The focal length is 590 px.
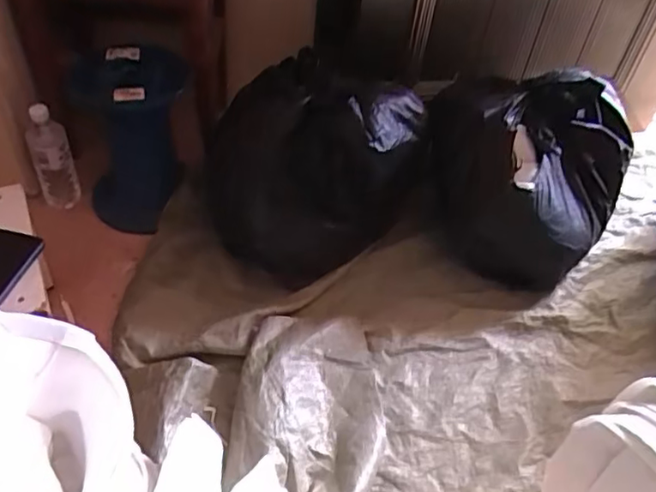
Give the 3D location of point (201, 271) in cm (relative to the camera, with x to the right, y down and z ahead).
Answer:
(-22.8, 4.5, 104.7)

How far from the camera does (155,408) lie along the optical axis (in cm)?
80.3

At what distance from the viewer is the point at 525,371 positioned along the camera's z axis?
3.247ft

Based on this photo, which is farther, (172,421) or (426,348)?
(426,348)

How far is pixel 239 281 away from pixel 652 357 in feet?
2.367

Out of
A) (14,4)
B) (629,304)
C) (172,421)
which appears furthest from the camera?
(629,304)

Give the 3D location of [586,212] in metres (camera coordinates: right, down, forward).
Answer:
(0.467, -0.061, 1.098)

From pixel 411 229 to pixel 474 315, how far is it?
0.185 meters

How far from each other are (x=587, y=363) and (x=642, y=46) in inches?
30.99

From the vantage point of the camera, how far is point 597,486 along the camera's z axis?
2.611ft

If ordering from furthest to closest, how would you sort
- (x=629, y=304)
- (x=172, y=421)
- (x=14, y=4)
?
(x=629, y=304)
(x=14, y=4)
(x=172, y=421)

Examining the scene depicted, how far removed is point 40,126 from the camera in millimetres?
983

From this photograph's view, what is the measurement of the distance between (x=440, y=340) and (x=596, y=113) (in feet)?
1.605

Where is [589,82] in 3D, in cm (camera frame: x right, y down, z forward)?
(46.5, -29.1, 108.0)

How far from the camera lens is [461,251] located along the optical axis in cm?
107.9

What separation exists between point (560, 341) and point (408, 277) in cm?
27.9

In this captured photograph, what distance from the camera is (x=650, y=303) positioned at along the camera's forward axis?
1139 millimetres

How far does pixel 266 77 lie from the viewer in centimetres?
91.1

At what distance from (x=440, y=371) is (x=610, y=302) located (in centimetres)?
38.9

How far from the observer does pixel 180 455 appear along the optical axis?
0.683 m

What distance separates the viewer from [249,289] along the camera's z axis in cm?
102.5

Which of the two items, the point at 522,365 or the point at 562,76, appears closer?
the point at 522,365
